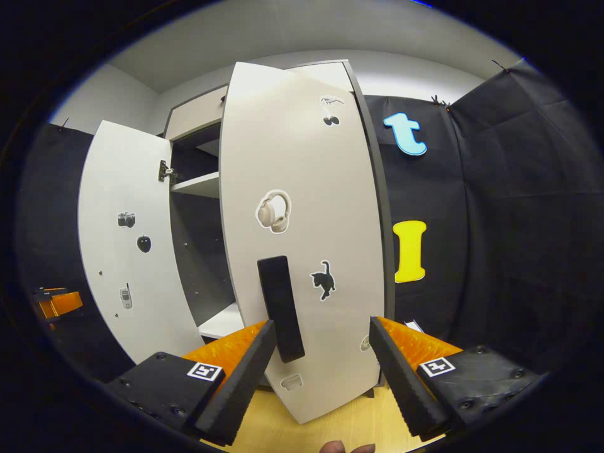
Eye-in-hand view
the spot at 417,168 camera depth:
85 centimeters.
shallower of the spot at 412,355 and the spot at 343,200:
The spot at 412,355.
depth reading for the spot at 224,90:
40 centimeters.
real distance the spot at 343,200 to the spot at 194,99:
56 centimeters.
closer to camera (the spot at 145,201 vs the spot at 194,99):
The spot at 145,201.
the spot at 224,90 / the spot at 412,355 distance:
66 centimeters.
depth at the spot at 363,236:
32 centimeters.
